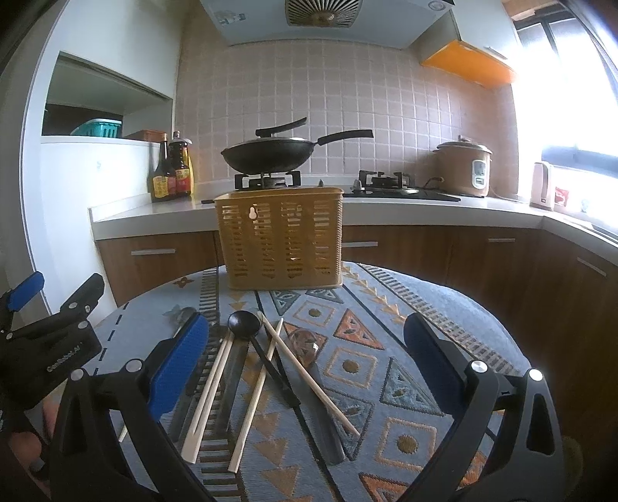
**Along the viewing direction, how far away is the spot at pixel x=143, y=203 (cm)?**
72.0 cm

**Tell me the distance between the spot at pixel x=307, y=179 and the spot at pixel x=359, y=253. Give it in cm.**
58.8 cm

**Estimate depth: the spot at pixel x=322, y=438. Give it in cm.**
14.2 cm

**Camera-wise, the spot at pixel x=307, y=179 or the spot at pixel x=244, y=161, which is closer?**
the spot at pixel x=244, y=161

